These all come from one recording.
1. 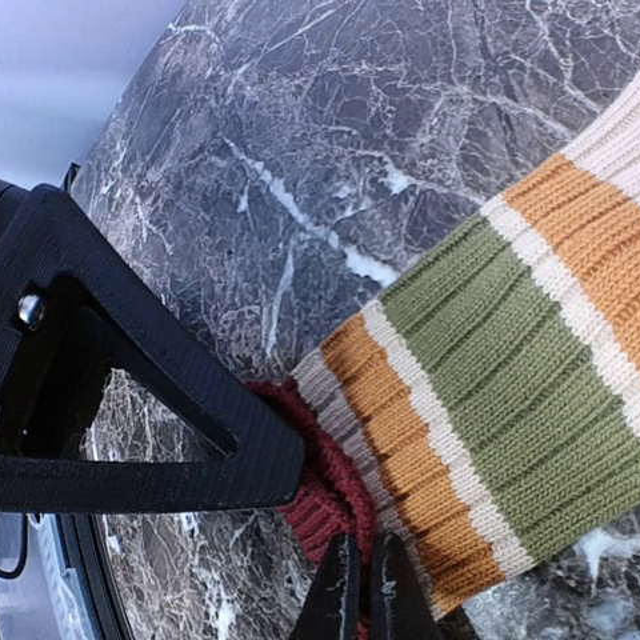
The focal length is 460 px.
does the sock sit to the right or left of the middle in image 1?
right

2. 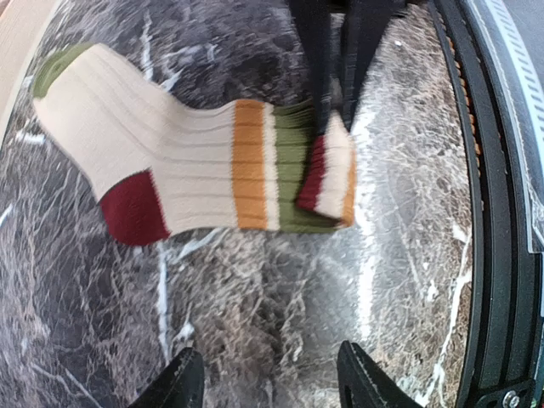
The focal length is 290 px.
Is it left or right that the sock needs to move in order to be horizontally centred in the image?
right

